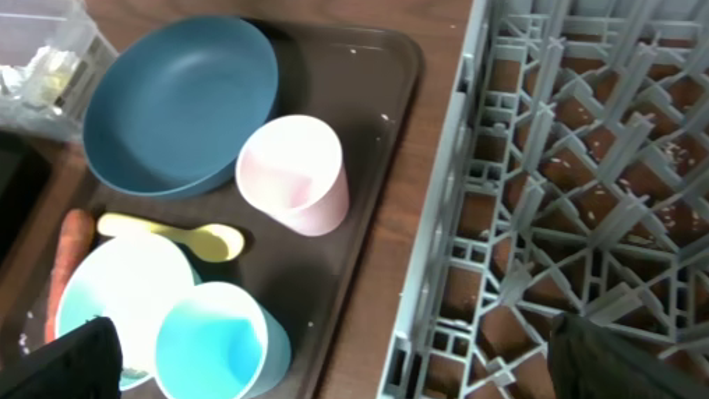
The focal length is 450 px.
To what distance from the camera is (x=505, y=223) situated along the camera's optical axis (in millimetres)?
343

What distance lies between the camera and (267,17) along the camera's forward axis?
49.9 cm

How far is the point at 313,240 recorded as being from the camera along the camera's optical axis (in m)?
0.380

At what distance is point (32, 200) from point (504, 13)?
505 millimetres

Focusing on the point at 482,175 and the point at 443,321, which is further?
the point at 482,175

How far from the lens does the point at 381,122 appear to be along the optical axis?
415 mm

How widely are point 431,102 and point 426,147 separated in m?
0.047

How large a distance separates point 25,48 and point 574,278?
664 millimetres

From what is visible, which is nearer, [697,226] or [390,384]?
[390,384]

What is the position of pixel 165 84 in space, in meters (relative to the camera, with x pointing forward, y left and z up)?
(0.477, 0.206, 0.126)

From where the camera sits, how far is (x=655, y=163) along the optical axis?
342mm

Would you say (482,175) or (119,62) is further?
(119,62)

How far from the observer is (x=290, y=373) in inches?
13.40

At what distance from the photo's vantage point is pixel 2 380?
0.063 metres

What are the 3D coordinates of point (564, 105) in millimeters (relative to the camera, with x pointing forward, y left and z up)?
(383, -173, 78)

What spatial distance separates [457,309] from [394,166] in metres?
0.130

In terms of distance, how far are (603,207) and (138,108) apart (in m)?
0.443

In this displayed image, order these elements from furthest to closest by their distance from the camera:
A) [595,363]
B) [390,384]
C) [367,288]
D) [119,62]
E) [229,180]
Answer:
[119,62] → [229,180] → [367,288] → [390,384] → [595,363]

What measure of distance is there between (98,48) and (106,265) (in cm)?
24.0

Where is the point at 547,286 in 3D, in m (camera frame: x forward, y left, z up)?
(0.324, -0.134, -0.060)

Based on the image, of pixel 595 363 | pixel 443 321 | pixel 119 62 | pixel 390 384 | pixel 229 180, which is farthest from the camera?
pixel 119 62

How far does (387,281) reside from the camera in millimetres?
358

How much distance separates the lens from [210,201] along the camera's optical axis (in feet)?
1.360
